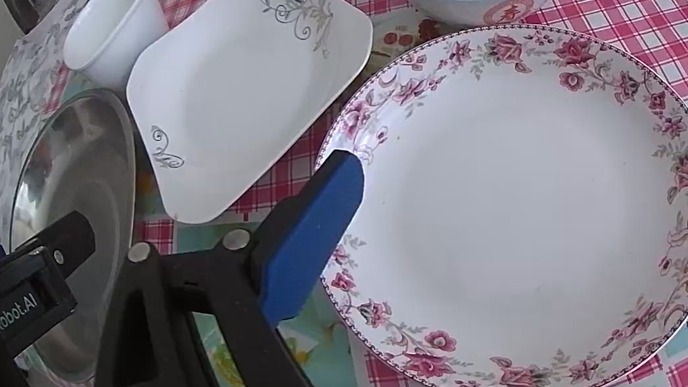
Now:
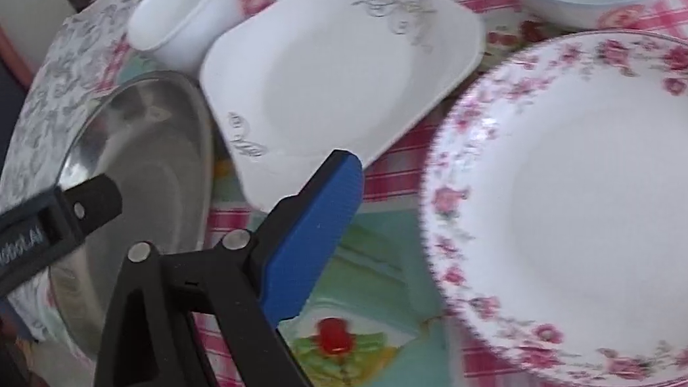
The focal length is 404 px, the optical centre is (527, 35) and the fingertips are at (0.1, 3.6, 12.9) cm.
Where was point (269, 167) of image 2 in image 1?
[186, 179]
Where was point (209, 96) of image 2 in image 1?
[134, 111]
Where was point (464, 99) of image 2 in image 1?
[352, 103]
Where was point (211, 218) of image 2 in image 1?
[140, 231]
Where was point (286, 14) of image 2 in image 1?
[202, 26]
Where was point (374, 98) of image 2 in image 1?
[277, 106]
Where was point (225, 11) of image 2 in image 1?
[148, 25]
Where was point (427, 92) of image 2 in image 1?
[322, 97]
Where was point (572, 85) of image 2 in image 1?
[462, 84]
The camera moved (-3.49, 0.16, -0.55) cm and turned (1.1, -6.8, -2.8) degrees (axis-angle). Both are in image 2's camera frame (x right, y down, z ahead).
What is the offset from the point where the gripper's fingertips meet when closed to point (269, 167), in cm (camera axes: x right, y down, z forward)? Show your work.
In image 1: (186, 179)
Lens distortion: too large to triangulate
Depth by eye ≈ 18.4 cm
Right of the camera ≈ -14.5 cm
Down from the camera ≈ 7.4 cm
From the fingertips = (right, down, depth) - fingertips = (-14.5, 7.4, 18.4) - (0.1, 3.6, 12.9) = (-14.6, 3.8, 5.5) cm
Between the fingers? no
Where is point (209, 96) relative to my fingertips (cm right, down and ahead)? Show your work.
In image 1: (134, 111)
Lens distortion: too large to triangulate
Depth by eye ≈ 20.3 cm
Right of the camera ≈ -20.9 cm
Down from the camera ≈ 4.0 cm
From the fingertips = (right, down, depth) - fingertips = (-20.9, 4.0, 20.3) - (0.1, 3.6, 12.9) = (-21.0, 0.4, 7.4) cm
Between the fingers? no
